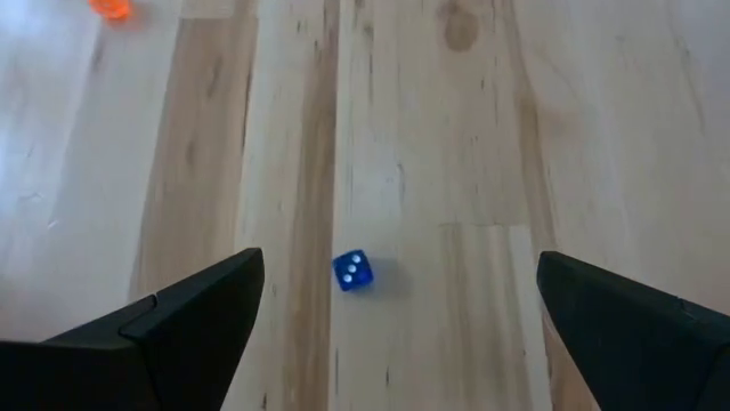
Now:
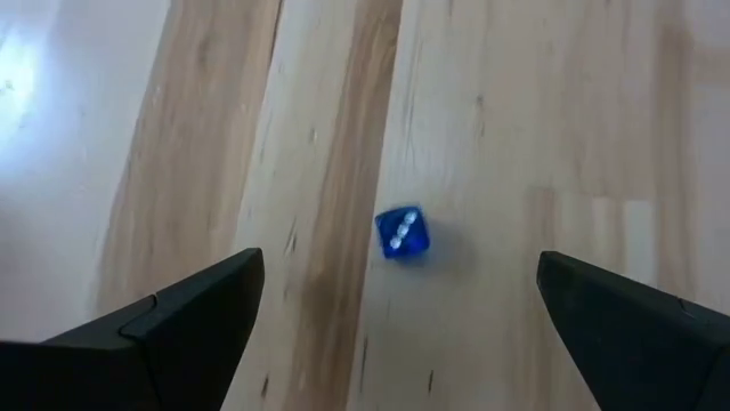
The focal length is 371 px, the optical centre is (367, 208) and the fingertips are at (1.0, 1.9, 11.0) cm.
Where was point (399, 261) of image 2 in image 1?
[353, 293]
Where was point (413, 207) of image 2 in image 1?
[358, 250]
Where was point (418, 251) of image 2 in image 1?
[365, 284]
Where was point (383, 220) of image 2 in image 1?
[338, 262]
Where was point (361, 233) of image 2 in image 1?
[323, 276]
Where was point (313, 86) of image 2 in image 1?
[277, 169]
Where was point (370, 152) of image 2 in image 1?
[324, 213]
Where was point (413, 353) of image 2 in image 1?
[372, 361]
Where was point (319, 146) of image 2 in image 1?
[286, 213]
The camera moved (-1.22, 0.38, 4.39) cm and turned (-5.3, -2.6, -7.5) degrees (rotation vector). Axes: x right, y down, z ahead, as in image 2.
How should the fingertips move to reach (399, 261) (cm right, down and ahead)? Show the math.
In image 1: (353, 293)
Lens distortion: small
With the camera's turn undone = (353, 293) rotated by (5.3, 2.6, 7.5) degrees = (361, 256)
Shift in x = 361 - 399 = -38 px
Pixels from centre = 361 - 367 = -6 px
Depth = (focal length * move right - pixels from centre * move ahead) / shift = (371 * (-1.22) - (-6) * 4.39) / (-38) = (-452.62 - (-26.34)) / (-38) = -426.28 / (-38) = 11.2 cm
Right of the camera = (x - centre x) * depth / focal length = (399 - 367) * 11.2 / 371 = 1.0 cm
Down from the camera = (y - centre y) * depth / focal length = (261 - 208) * 11.2 / 371 = 1.6 cm
Offset = (right, down, depth) - fingertips = (1.0, 1.6, 11.2) - (1.0, 1.9, 11.0) = (0.0, -0.3, 0.2) cm
Between the fingers? yes
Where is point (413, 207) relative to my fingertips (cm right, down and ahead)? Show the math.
In image 1: (358, 250)
Lens distortion: small
With the camera's turn undone = (358, 250) rotated by (5.3, 2.6, 7.5) degrees = (372, 215)
Shift in x = 372 - 413 = -41 px
Pixels from centre = 372 - 367 = 5 px
Depth = (focal length * move right - pixels from centre * move ahead) / shift = (371 * (-1.22) - 5 * 4.39) / (-41) = (-452.62 - 21.95) / (-41) = -474.57 / (-41) = 11.6 cm
Right of the camera = (x - centre x) * depth / focal length = (413 - 367) * 11.6 / 371 = 1.4 cm
Down from the camera = (y - centre y) * depth / focal length = (207 - 208) * 11.6 / 371 = 0.0 cm
Offset = (right, down, depth) - fingertips = (1.4, 0.0, 11.6) - (1.0, 1.9, 11.0) = (0.4, -1.9, 0.6) cm
Between the fingers? maybe
